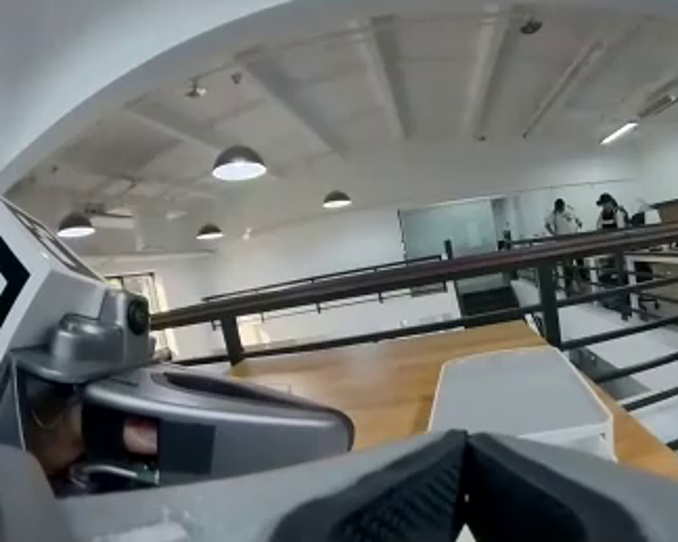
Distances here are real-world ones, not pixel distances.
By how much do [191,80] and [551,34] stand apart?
408.9cm

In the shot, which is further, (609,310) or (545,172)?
(545,172)

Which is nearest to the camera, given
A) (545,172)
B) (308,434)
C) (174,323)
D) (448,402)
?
(308,434)

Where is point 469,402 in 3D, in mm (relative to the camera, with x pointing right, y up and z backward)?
(157, -171, -362)

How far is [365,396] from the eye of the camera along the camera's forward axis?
26.38 inches

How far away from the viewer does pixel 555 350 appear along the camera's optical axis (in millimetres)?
425

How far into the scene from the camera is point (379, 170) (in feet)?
18.41

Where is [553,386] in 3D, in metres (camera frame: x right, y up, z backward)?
(0.266, -0.154, -0.329)

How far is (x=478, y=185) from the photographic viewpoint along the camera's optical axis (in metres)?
5.12

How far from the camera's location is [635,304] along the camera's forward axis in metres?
2.09

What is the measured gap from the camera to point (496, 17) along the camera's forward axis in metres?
2.60

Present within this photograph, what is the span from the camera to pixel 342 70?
3.71 metres

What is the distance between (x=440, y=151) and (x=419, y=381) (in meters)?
5.46

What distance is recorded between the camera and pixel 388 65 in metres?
3.64

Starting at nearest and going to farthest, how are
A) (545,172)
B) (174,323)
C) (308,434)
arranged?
(308,434) < (174,323) < (545,172)

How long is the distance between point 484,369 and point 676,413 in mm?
1456

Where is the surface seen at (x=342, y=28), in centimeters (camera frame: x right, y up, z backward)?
(-14.3, 249.1, -297.4)

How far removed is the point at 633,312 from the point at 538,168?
3.62 metres

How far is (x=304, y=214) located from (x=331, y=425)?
19.726 feet

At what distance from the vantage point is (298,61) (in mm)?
3517

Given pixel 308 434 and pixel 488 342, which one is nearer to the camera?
pixel 308 434

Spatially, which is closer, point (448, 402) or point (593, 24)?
point (448, 402)

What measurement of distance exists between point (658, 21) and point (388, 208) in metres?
4.83
